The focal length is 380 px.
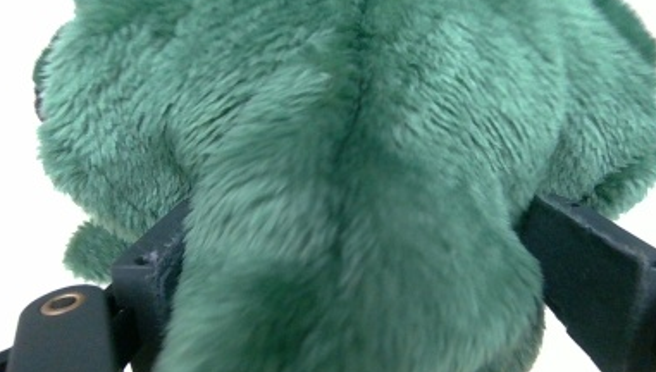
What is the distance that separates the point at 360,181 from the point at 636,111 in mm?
78

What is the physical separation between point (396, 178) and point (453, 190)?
1.2cm

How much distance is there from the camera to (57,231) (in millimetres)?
113

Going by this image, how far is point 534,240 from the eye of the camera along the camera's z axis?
90mm

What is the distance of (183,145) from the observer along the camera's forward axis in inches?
3.38

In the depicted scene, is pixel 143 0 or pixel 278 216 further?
pixel 143 0

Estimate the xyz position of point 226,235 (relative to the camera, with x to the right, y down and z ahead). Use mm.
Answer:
(-18, 9, 67)

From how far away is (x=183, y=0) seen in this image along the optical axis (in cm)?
8.5

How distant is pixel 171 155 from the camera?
88 millimetres

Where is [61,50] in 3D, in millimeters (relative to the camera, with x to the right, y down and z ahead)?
(-60, -30, 86)

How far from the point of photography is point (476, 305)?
65 mm

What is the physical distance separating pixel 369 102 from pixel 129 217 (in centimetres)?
6.4

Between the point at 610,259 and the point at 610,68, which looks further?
the point at 610,68

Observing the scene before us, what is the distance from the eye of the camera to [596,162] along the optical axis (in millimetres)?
92

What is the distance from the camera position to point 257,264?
63 mm

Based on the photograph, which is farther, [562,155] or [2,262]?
[2,262]

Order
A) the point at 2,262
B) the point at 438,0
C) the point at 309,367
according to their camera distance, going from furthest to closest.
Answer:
1. the point at 2,262
2. the point at 438,0
3. the point at 309,367

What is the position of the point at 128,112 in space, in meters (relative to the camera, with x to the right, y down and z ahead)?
(-0.046, -0.017, 0.088)

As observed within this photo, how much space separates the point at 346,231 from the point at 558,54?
0.068 m

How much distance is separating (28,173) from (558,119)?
0.518 feet

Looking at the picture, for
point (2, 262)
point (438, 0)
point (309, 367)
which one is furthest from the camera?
point (2, 262)

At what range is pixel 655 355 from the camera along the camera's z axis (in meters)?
0.067

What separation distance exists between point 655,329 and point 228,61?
0.100 metres
